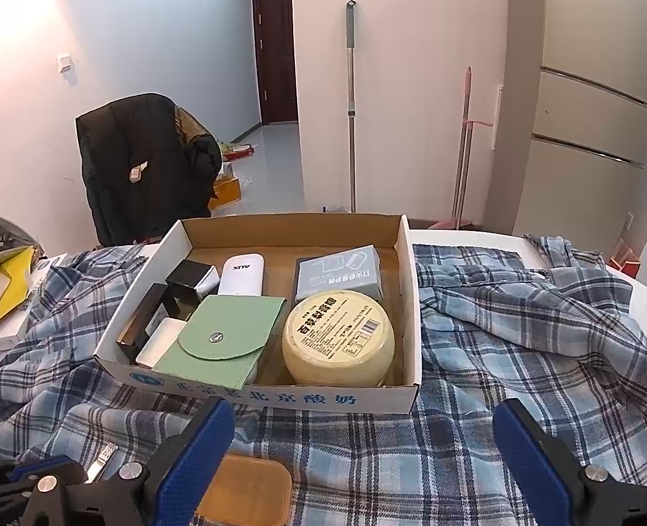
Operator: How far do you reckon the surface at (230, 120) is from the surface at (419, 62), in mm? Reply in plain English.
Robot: The Euclidean distance from the surface at (230, 120) to the surface at (419, 62) measures 2628 mm.
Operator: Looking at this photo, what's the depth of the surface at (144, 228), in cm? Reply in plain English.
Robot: Measured from the camera, the surface at (144, 228) is 136.4 cm away.
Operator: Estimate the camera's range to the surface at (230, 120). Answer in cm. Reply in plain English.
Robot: The surface at (230, 120) lies at roughly 338.3 cm from the camera.
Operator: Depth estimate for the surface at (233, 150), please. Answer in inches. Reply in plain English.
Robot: The surface at (233, 150) sits 120.5 in from the camera.
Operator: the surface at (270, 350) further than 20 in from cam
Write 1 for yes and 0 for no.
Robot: 0
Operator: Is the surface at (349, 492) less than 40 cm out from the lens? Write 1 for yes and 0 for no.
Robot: 1
